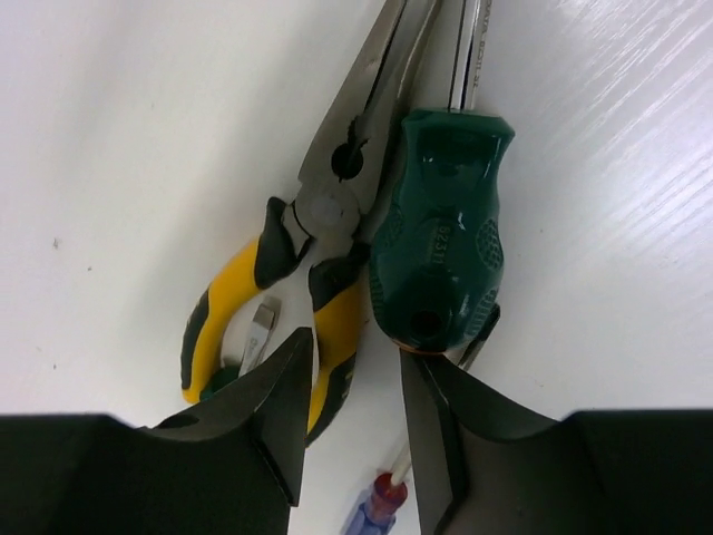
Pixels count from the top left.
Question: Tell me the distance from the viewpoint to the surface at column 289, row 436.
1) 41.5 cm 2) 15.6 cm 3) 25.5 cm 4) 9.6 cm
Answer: 4

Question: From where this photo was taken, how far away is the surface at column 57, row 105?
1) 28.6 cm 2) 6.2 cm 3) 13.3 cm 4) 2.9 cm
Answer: 3

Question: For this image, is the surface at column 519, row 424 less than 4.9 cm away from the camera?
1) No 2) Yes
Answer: 1

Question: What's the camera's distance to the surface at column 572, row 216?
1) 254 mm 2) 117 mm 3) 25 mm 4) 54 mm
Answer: 2

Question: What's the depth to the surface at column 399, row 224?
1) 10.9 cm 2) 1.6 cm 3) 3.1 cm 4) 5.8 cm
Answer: 1

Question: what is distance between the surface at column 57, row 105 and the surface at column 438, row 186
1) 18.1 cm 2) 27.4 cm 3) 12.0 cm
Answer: 3

